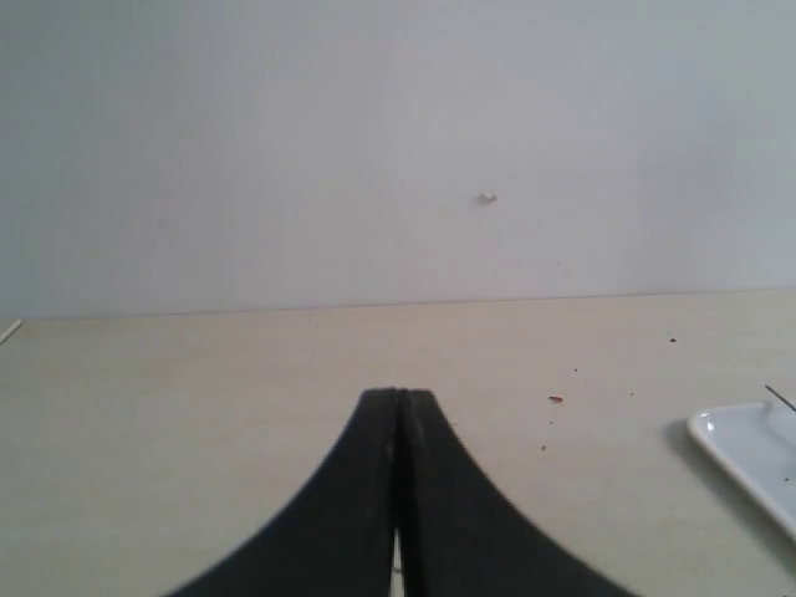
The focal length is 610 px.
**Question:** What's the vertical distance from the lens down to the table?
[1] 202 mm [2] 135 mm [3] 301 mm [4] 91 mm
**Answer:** 3

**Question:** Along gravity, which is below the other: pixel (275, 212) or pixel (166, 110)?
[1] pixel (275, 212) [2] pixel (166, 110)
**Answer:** 1

